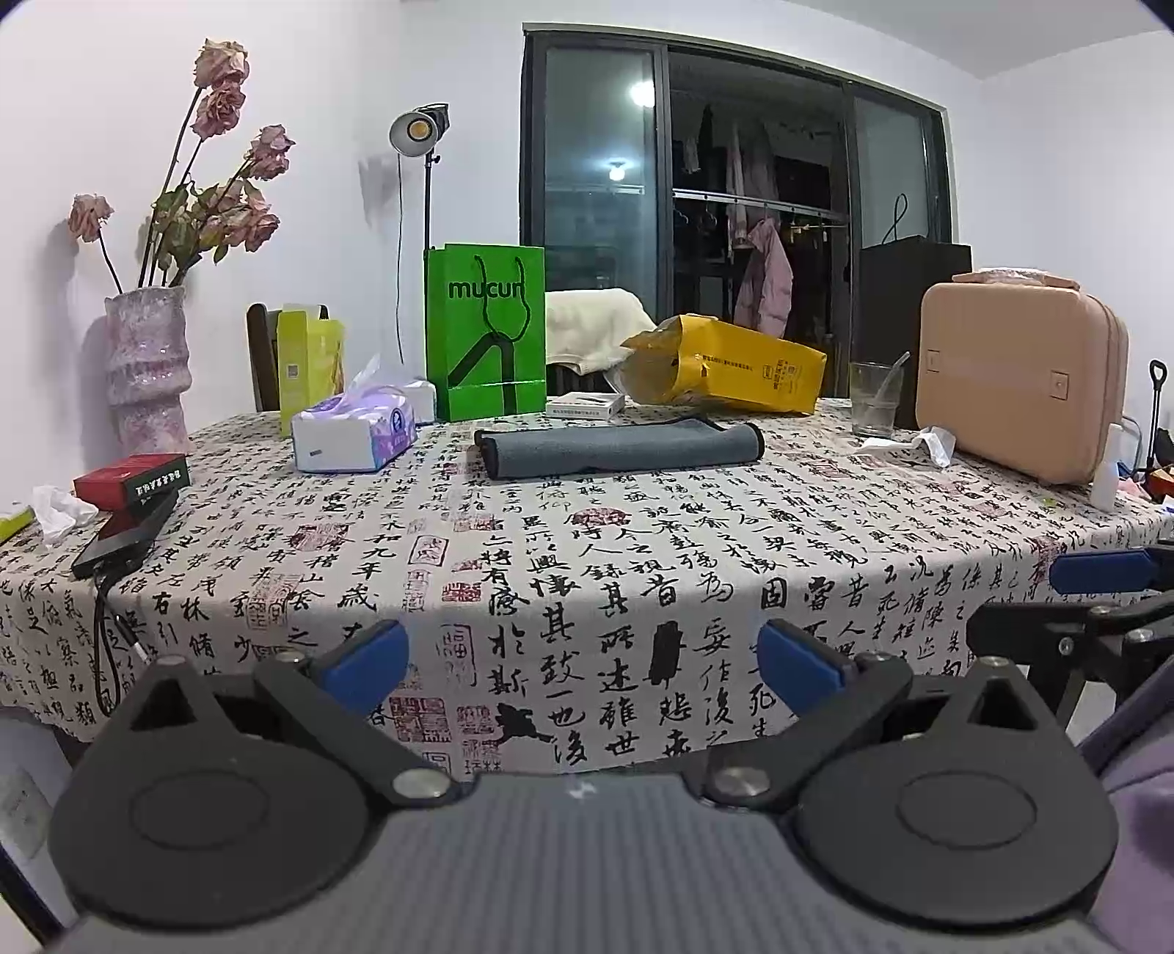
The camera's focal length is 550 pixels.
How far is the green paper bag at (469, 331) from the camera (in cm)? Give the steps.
Real span: about 18.8 cm
Edges: (426, 333), (545, 330)
Apparent span = sqrt((545 - 426)^2 + (333 - 330)^2) = 119 px
Distance from the camera = focal length * real span / apparent span = 550 * 18.8 / 119 = 86.9 cm
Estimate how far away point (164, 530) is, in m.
0.37
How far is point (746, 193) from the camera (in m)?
3.14
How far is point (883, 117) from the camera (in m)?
2.14
